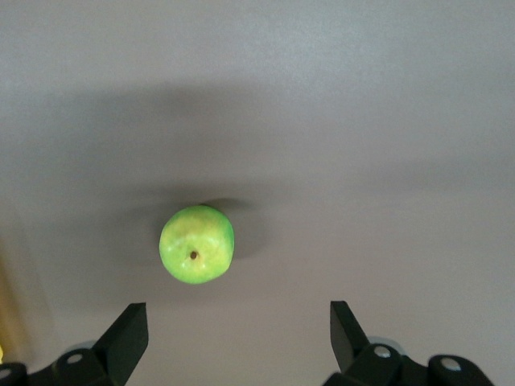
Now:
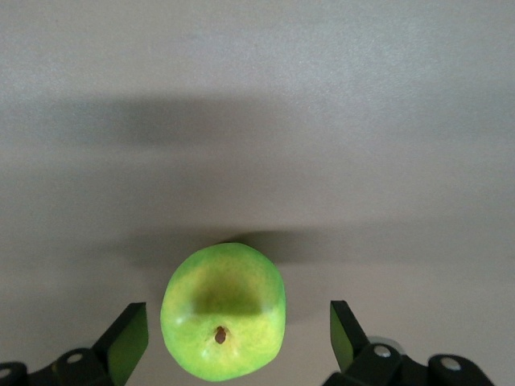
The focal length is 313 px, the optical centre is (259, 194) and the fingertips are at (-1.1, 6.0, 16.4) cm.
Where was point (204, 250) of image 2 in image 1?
[183, 209]
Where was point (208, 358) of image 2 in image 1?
[187, 268]
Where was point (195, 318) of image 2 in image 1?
[178, 246]
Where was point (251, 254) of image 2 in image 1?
[210, 210]
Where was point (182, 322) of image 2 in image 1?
[171, 249]
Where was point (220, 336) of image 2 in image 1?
[193, 255]
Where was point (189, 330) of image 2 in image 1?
[175, 253]
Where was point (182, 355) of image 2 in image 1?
[172, 267]
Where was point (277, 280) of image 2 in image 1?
[226, 224]
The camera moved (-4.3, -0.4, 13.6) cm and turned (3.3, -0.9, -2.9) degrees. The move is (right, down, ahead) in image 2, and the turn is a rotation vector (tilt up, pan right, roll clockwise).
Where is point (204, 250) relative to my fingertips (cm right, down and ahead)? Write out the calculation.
In image 1: (183, 209)
Lens distortion: small
Without the rotation = (183, 209) rotated by (-3.3, 0.9, 2.9) degrees = (187, 223)
Shift in y = 223 - 250 = -27 px
Pixels from centre = 223 - 194 = 29 px
Depth = (focal length * move down - pixels from centre * move ahead) / shift = (313 * (-0.4) - 29 * 13.6) / (-27) = (-125.2 - 394.4) / (-27) = -519.6 / (-27) = 19.2 cm
Right of the camera = (x - centre x) * depth / focal length = (204 - 259) * 19.2 / 313 = -3.4 cm
Down from the camera = (y - centre y) * depth / focal length = (250 - 194) * 19.2 / 313 = 3.4 cm
From the fingertips = (right, down, depth) - fingertips = (-3.4, 3.4, 19.2) - (-1.1, 6.0, 16.4) = (-2.3, -2.6, 2.8) cm
Between the fingers? no
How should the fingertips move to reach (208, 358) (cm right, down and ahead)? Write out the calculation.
In image 1: (187, 268)
Lens distortion: small
Without the rotation = (187, 268) rotated by (-3.3, 0.9, 2.9) degrees = (187, 283)
Shift in y = 283 - 358 = -75 px
Pixels from centre = 283 - 194 = 89 px
Depth = (focal length * move down - pixels from centre * move ahead) / shift = (313 * (-0.4) - 89 * 13.6) / (-75) = (-125.2 - 1210.4) / (-75) = -1335.6 / (-75) = 17.8 cm
Right of the camera = (x - centre x) * depth / focal length = (208 - 259) * 17.8 / 313 = -2.9 cm
Down from the camera = (y - centre y) * depth / focal length = (358 - 194) * 17.8 / 313 = 9.3 cm
From the fingertips = (right, down, depth) - fingertips = (-2.9, 9.3, 17.8) - (-1.1, 6.0, 16.4) = (-1.8, 3.3, 1.4) cm
Between the fingers? no
